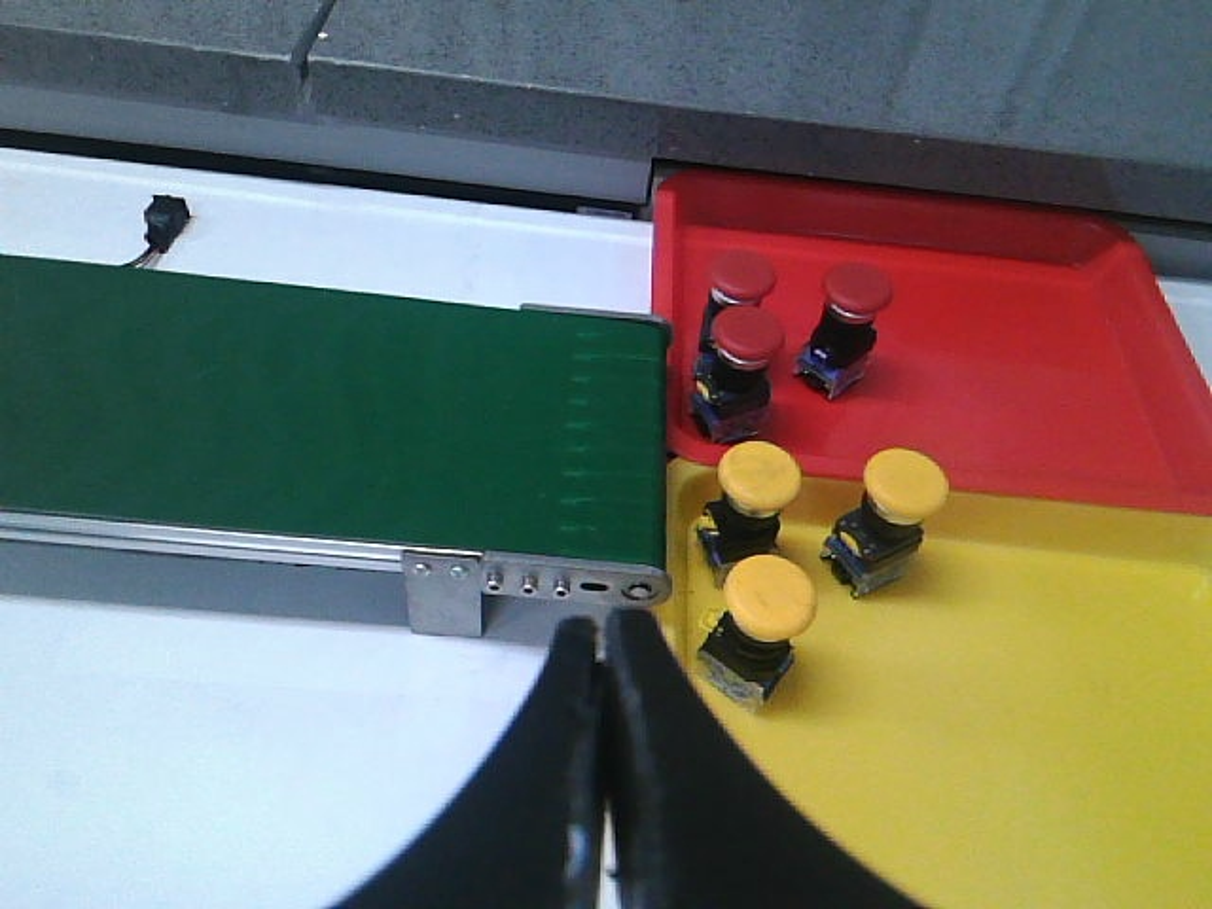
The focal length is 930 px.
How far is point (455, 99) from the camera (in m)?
0.58
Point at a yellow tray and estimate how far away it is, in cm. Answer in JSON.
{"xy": [991, 724], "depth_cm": 43.3}
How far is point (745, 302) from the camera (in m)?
0.50
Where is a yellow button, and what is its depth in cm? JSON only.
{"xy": [767, 588], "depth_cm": 38.4}
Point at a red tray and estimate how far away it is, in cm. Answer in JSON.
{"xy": [1033, 364], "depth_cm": 59.0}
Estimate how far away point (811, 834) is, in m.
0.07
